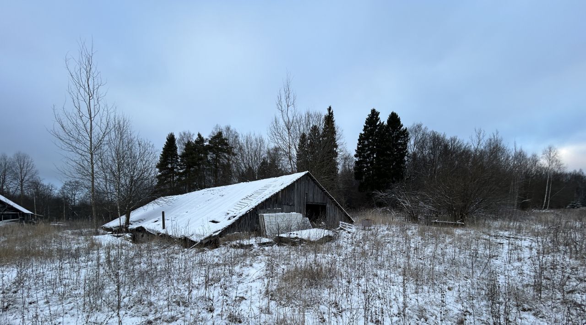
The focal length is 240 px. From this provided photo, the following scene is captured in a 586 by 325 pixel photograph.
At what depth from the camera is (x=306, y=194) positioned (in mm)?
14031

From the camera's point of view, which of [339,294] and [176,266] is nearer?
[339,294]

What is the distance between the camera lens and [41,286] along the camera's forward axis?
206 inches

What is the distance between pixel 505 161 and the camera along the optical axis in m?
26.6

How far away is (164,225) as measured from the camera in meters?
13.2

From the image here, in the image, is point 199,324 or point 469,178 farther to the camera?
point 469,178

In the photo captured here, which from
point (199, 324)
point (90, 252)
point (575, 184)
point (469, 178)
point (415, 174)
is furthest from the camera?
point (575, 184)

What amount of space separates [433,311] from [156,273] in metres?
6.21

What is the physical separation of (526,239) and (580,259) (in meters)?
2.60

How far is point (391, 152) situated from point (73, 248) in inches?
1339

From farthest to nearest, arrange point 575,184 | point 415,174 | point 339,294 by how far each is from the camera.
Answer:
point 575,184 > point 415,174 > point 339,294

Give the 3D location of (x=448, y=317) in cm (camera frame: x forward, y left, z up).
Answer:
(448, -287, -287)

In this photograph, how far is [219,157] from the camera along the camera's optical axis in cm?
3656

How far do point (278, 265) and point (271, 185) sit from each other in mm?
7848

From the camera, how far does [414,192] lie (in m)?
19.6

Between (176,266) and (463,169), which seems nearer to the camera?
(176,266)

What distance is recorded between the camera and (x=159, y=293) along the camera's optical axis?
507 centimetres

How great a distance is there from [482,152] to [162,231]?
2324cm

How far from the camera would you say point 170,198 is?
2197 cm

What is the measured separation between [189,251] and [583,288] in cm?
1038

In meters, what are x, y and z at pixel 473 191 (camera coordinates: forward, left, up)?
(14.18, -10.51, -1.67)

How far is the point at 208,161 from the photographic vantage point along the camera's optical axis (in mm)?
36594

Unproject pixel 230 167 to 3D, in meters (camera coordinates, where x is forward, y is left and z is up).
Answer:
(35.50, 9.06, -0.70)
